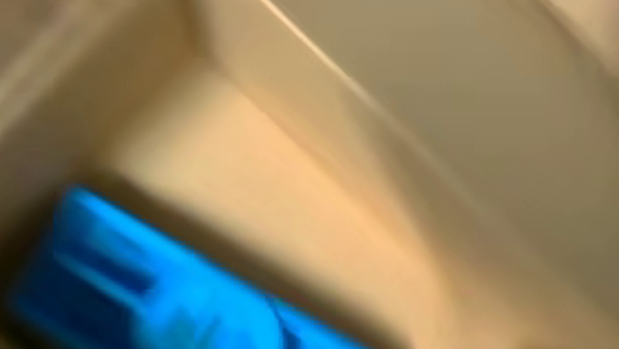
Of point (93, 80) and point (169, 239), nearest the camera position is point (93, 80).
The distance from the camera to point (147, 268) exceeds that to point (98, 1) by 3 in.
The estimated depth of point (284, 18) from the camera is 8 in.
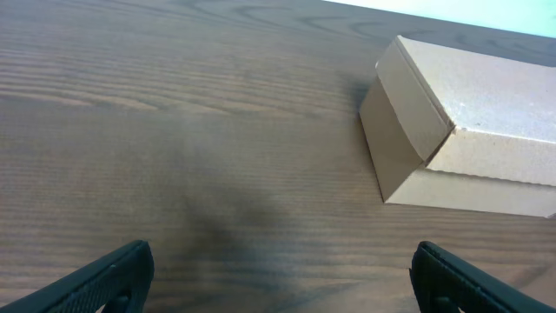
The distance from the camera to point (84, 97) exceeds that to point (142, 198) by 2 in.
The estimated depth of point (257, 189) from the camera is 10 in.
